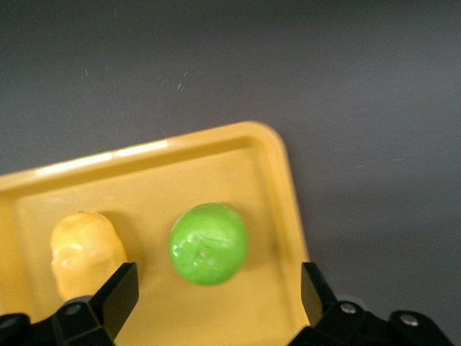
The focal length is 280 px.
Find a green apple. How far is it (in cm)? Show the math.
Pixel: (209, 244)
Endpoints: (208, 203), (208, 285)
Size in pixels = 285 − 203 = 82 px
Actual size ≈ 7.1 cm
Distance from the camera = focal length × actual size ÷ size in pixels = 280 × 7.1 ÷ 82 = 24.2 cm
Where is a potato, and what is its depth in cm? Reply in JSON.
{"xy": [85, 254], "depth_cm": 23.7}
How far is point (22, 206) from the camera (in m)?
0.30
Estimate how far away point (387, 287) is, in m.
0.30
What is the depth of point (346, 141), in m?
0.30
